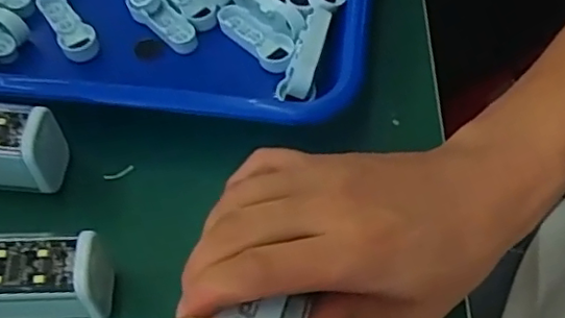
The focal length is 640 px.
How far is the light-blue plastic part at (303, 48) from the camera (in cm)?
32.0
